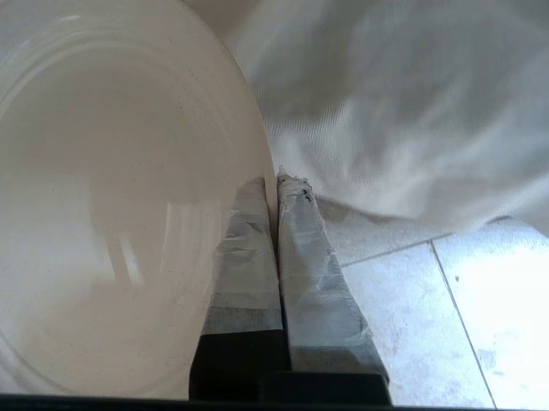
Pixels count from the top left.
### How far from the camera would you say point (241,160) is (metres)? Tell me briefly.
It's 0.147 m away.

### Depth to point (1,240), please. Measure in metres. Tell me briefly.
It's roughly 0.177 m from the lens.

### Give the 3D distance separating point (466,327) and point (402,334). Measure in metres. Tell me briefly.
Roughly 0.094 m.

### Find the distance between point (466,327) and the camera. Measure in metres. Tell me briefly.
It's roughly 0.594 m from the lens.

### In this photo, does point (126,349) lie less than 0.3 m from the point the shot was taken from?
Yes.

